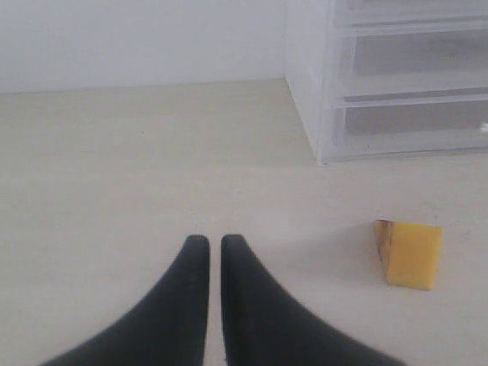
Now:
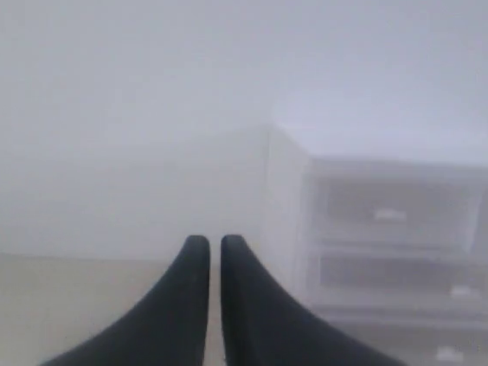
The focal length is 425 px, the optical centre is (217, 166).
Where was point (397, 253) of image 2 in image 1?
[444, 27]
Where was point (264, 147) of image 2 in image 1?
out of view
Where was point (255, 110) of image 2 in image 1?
out of view
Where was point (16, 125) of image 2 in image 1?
out of view
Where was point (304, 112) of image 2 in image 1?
out of view
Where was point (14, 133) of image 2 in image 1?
out of view
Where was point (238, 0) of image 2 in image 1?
out of view
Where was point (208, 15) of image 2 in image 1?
out of view
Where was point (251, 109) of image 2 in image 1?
out of view
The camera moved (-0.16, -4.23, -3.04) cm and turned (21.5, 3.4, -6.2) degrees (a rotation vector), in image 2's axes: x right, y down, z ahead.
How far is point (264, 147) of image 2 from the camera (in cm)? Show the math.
In image 1: out of view, so can't triangulate
Depth ~ 66.3 cm
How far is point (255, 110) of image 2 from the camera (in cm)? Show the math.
In image 1: out of view, so can't triangulate
Depth ~ 64.8 cm
